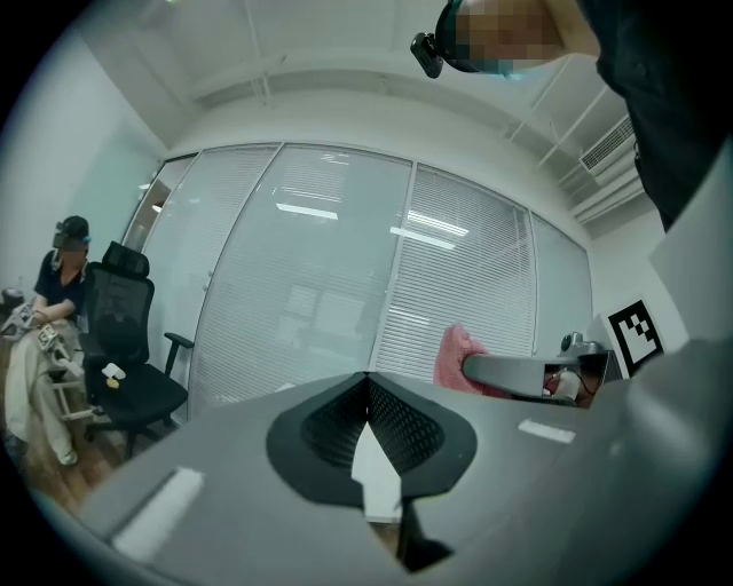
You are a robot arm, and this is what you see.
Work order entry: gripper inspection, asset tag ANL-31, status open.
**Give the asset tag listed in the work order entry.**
ANL-31

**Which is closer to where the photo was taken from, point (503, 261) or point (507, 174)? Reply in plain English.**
The nearer one is point (503, 261).

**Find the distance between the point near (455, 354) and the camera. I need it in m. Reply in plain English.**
Roughly 0.161 meters from the viewpoint.

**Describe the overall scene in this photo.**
This is a fisheye view of an office-like room with glass partition walls and blinds, seen past a dark gripper in the foreground. A person wearing headgear sits at the left near an office chair, and another person with a head-mounted device leans in at the upper right. A gripper-like device and something pink and soft are visible on the right.

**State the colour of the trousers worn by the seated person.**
The seated person's trousers are a light beige or off-white.

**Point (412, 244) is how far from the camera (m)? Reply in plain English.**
Roughly 1.026 meters from the viewpoint.

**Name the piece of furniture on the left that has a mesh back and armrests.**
An office chair

